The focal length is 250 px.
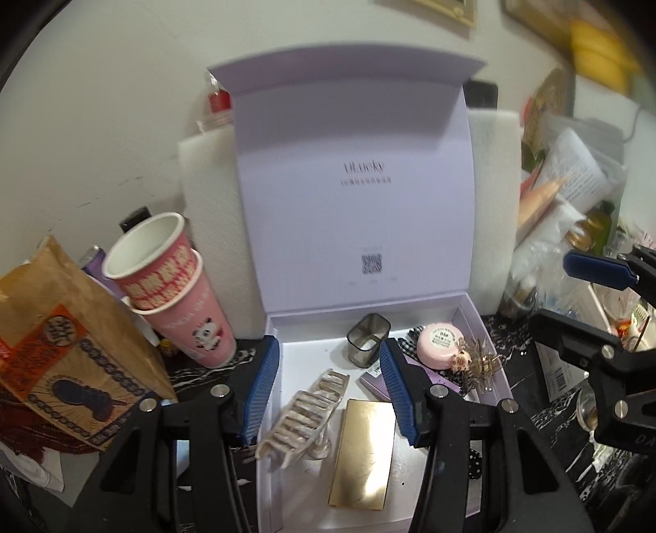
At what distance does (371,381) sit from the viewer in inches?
9.20

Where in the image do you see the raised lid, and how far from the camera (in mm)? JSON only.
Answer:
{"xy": [352, 185], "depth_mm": 209}

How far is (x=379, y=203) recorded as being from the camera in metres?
0.215

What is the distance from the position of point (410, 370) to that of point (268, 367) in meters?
0.058

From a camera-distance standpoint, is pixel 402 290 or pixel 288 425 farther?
pixel 402 290

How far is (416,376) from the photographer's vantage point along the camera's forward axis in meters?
0.086

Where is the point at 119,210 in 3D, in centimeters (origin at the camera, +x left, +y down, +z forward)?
(38.1, -12.3, 33.2)

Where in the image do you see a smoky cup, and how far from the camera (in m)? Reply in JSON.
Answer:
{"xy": [368, 338], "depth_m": 0.242}

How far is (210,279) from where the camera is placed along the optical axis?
248 mm

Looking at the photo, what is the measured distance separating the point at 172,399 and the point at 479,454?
13.31 inches

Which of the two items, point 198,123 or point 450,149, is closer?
point 450,149

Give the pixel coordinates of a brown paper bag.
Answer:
(61, 348)

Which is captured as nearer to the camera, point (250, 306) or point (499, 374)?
point (499, 374)

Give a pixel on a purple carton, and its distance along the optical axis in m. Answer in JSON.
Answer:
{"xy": [374, 381], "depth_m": 0.233}

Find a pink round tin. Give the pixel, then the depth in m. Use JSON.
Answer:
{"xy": [441, 344], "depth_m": 0.222}

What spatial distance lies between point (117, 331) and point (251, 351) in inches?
6.47

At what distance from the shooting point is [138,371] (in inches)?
7.38

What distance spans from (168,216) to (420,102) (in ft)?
0.847

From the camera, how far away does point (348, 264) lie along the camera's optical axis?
0.237 m

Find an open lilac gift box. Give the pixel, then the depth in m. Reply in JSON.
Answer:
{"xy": [424, 225], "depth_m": 0.223}

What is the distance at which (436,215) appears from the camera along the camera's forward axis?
21.9cm

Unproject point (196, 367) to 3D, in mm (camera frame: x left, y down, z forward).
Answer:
(169, 116, 279)

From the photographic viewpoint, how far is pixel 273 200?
213 millimetres
